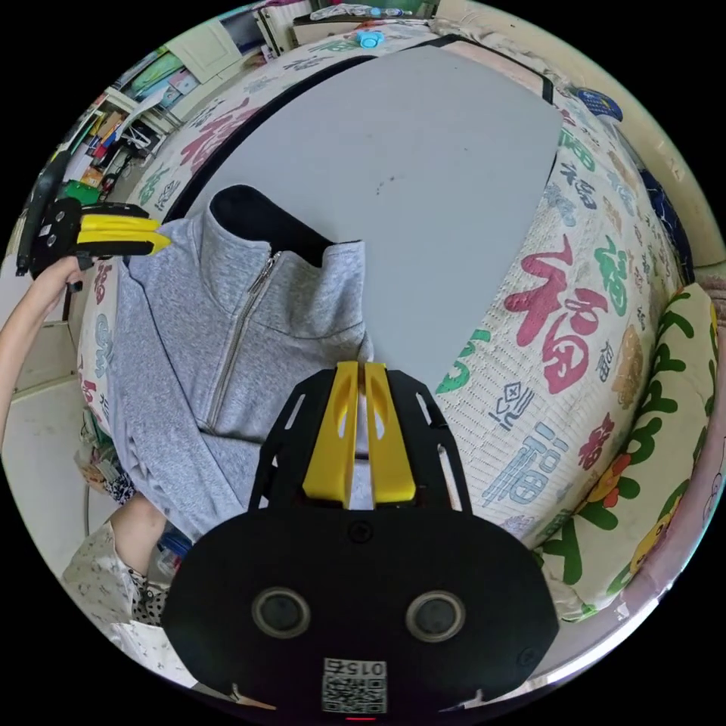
Say the depth of the spot at pixel (262, 412). Give it in mm.
~299mm
I need the actual distance from the spot at pixel (207, 452) to the spot at pixel (279, 268), not the on-screen one. Give it in mm.
~343mm
Tell me which of the spot at pixel (279, 268) and the spot at pixel (535, 497) is more distant from the lens.
The spot at pixel (535, 497)
Is the spot at pixel (534, 445) located more distant from the camera compared to the spot at pixel (426, 193)?
Yes
Distance between the spot at pixel (426, 193) and the spot at pixel (534, 445) please
Give it in mm.
~470mm
